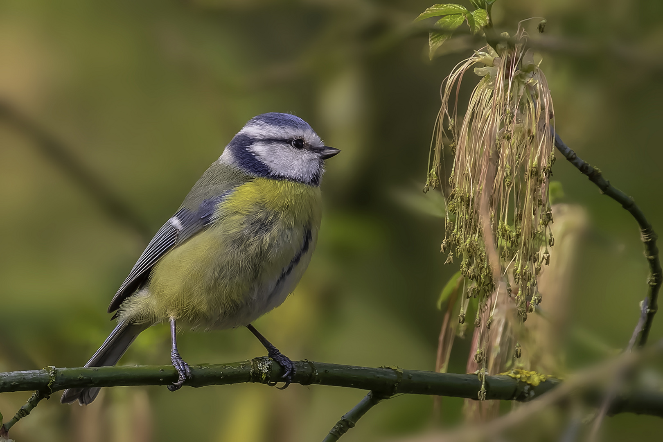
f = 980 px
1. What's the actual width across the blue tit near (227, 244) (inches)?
About 1.7 in
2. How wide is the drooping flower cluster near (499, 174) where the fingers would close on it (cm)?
About 3.1 cm
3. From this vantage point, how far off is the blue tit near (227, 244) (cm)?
About 30.0 cm
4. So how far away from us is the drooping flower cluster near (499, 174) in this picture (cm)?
About 24.8 cm
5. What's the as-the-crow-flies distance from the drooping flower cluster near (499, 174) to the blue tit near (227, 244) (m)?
About 0.093 m
